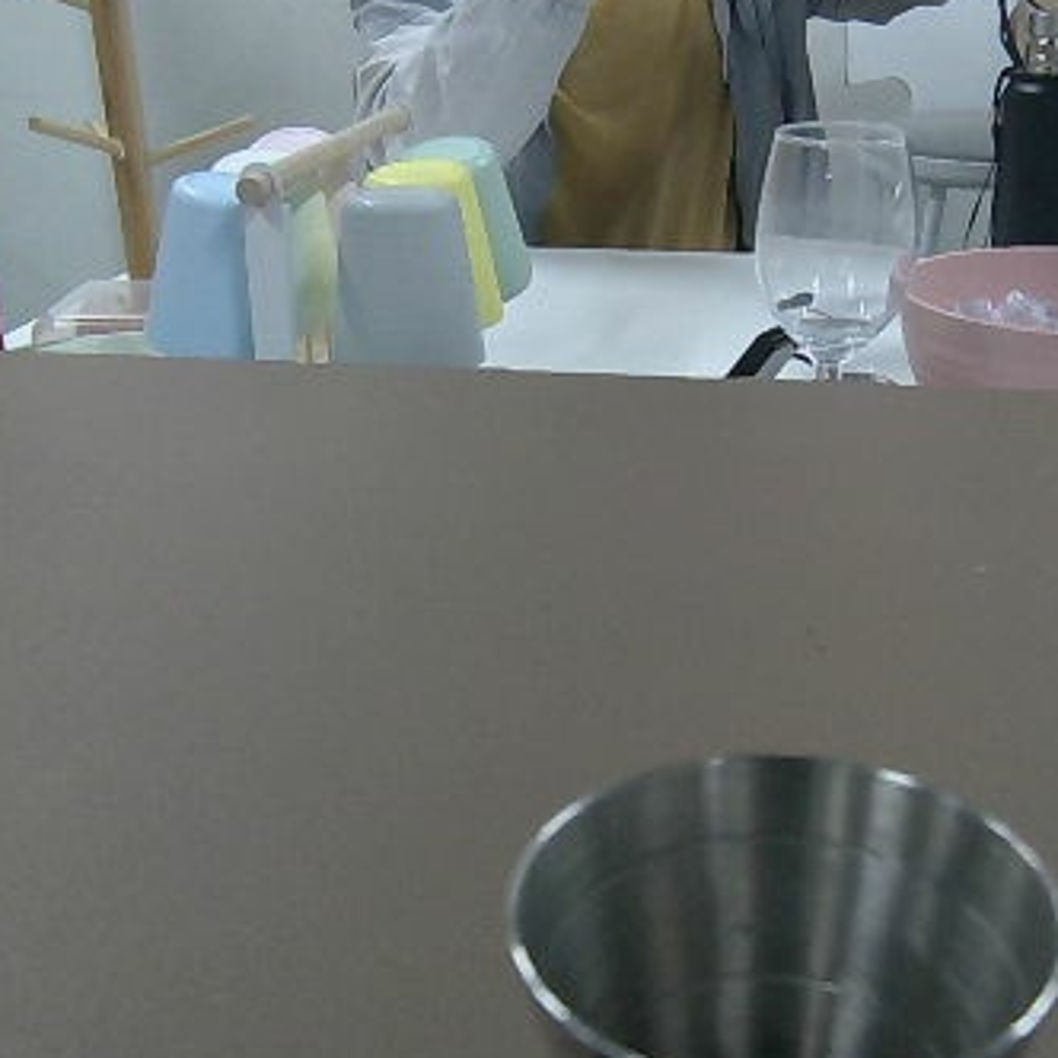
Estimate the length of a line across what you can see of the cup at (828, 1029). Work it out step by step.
True size ≈ 3.8 cm
Opposite edges: (546, 1029), (1034, 1029)
Size in pixels = 1034 - 546 = 488 px
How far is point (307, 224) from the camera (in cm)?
72.8
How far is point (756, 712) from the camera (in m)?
0.383
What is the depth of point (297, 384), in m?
0.626
